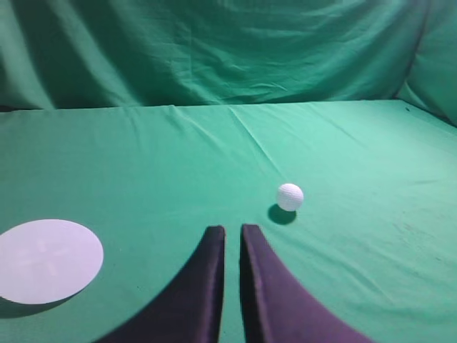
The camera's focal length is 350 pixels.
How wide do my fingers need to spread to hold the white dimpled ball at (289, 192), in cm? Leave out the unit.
3.6
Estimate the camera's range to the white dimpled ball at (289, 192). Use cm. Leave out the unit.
49.6
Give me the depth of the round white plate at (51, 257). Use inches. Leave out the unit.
15.3
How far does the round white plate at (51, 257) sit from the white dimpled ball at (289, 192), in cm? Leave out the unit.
30.6
